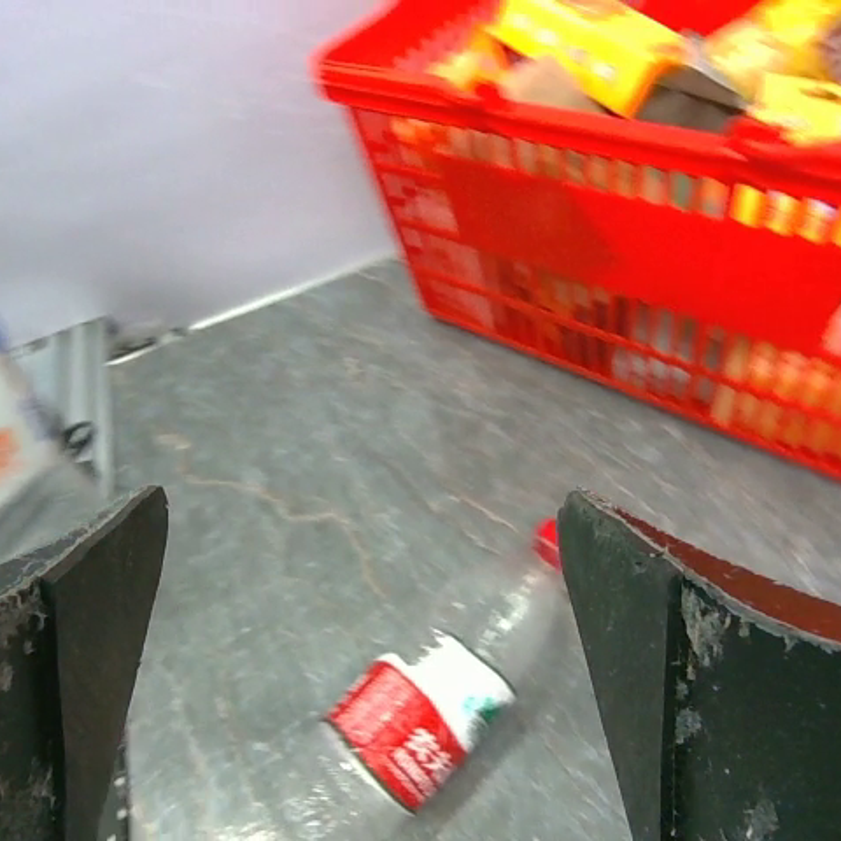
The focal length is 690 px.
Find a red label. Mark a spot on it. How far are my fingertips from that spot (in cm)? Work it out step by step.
Where the fingertips would meet: pixel (360, 504), depth ≈ 14.9 cm
Red label: pixel (386, 719), depth ≈ 35.3 cm
Ahead = object depth - fingertip depth = 35.3 - 14.9 = 20.4 cm
Right of the fingertips ≈ 1.0 cm
Down from the fingertips ≈ 13.6 cm
Straight-line distance = √(ahead² + right² + down²) = √(20.4² + 1.0² + 13.6²) = 24.5 cm
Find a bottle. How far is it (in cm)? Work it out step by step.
Pixel: (367, 766)
Edge pixels: (383, 657), (472, 751)
Size in the image = √((472 - 383)² + (751 - 657)²) = 129 px
Actual size ≈ 6.7 cm
Depth = focal length × actual size / size in the image = 690 × 6.7 / 129 = 35.8 cm
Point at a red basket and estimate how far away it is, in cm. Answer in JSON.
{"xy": [586, 240], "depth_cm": 42.3}
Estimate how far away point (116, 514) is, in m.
0.126
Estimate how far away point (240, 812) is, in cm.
39.1
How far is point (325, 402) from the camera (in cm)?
58.9
